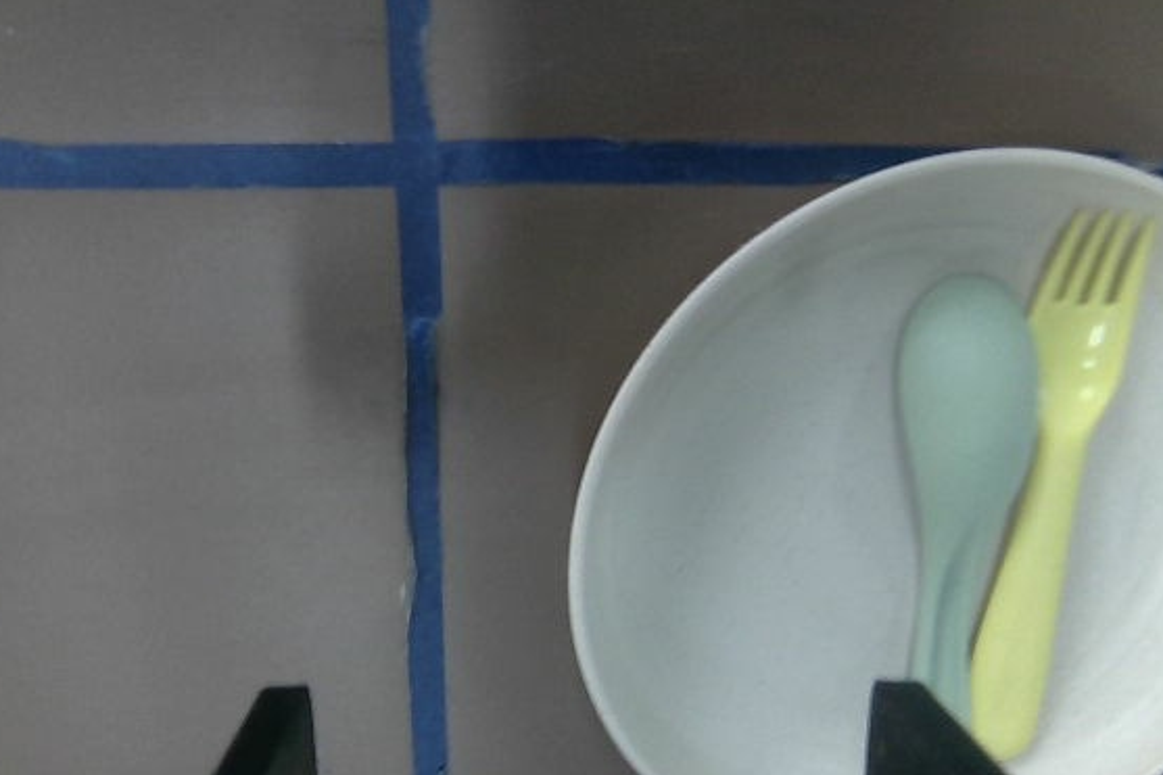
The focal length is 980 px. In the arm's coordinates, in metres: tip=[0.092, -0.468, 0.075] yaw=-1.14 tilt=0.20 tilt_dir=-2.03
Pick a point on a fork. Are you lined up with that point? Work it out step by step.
Fork: at (1084, 303)
Where the gripper would land: (522, 482)
Gap right in the picture ≈ 0.140 m
Gap up in the picture ≈ 0.044 m
Picture right, in the arm's axes = (cos(yaw), sin(yaw)) = (cos(-1.14), sin(-1.14)) = (0.418, -0.909)
Picture up, in the arm's axes = (-sin(yaw), cos(yaw)) = (0.909, 0.418)
Move = gap right × picture right + gap up × picture up = 0.140 × (0.418, -0.909) + 0.044 × (0.909, 0.418) = (0.099, -0.109) m
New position = tip + move = (0.092, -0.468) + (0.099, -0.109) = (0.191, -0.577) m
Distance to move = √(0.099² + (-0.109)²) = 0.147 m
Lined up (within 0.02 m)? 0.147 ≥ 0.02, so no
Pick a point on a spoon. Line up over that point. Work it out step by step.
Spoon: at (965, 356)
Where the gripper would land: (522, 482)
Gap right in the picture ≈ 0.116 m
Gap up in the picture ≈ 0.029 m
Picture right, in the arm's axes = (cos(yaw), sin(yaw)) = (cos(-1.14), sin(-1.14)) = (0.418, -0.909)
Picture up, in the arm's axes = (-sin(yaw), cos(yaw)) = (0.909, 0.418)
Move = gap right × picture right + gap up × picture up = 0.116 × (0.418, -0.909) + 0.029 × (0.909, 0.418) = (0.075, -0.093) m
New position = tip + move = (0.092, -0.468) + (0.075, -0.093) = (0.167, -0.561) m
Distance to move = √(0.075² + (-0.093)²) = 0.119 m
Lined up before the move (within 0.02 m)? 0.119 ≥ 0.02, so no
